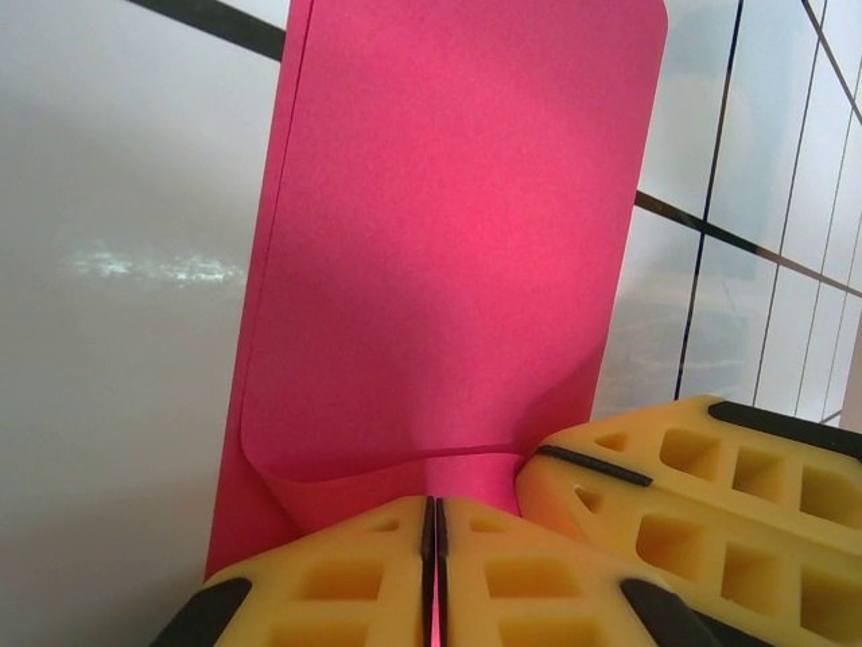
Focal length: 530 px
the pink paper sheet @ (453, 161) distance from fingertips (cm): 6.2
